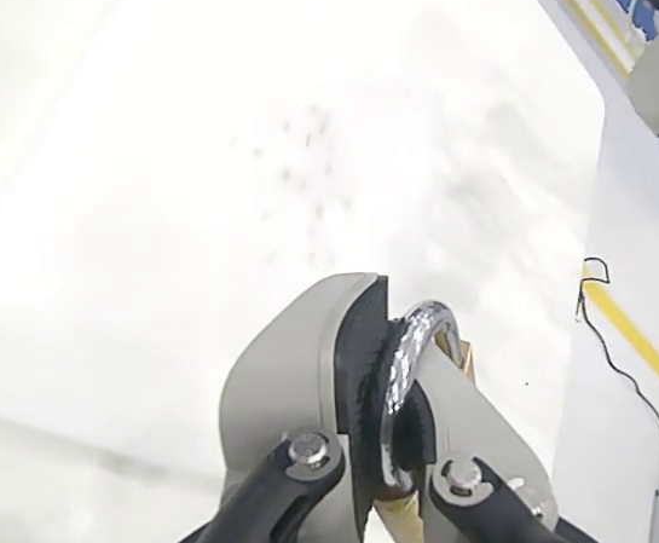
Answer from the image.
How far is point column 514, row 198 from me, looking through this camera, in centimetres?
around 45.2 centimetres
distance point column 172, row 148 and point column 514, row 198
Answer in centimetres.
around 28.1 centimetres
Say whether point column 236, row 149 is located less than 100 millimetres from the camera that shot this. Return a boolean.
false
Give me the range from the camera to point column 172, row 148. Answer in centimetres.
around 27.2 centimetres
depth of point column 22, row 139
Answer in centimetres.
around 23.4 centimetres
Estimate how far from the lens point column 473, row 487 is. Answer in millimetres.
around 85 millimetres
